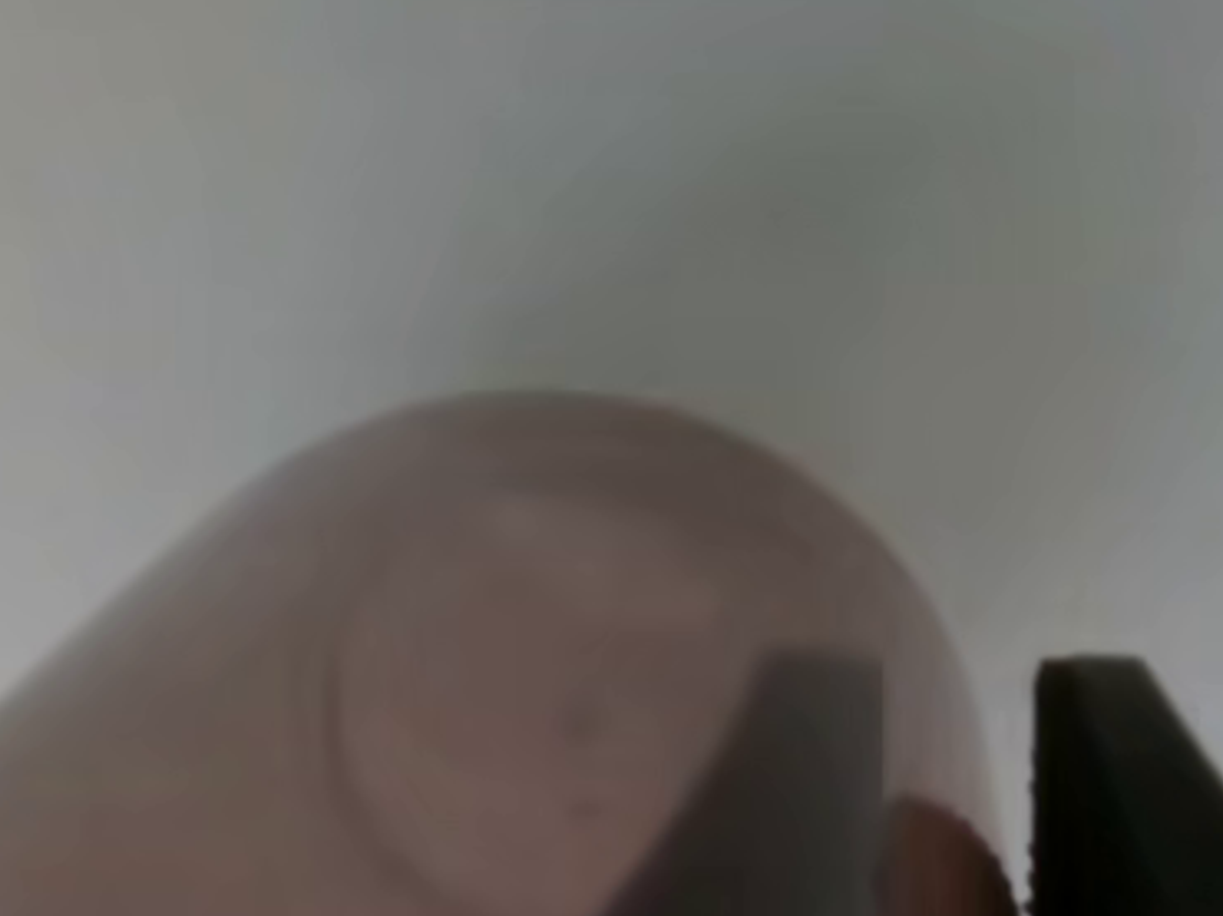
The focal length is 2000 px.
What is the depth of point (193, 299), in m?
0.191
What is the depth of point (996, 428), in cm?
19.2
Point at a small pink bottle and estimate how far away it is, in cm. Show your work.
Position in the image: (533, 712)
Edge pixels: (1, 710), (970, 710)
Apparent size = 970 − 1 = 969 px
Actual size ≈ 9.3 cm
Depth = focal length × actual size ÷ apparent size = 2000 × 9.3 ÷ 969 = 19.2 cm
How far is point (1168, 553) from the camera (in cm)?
19.4
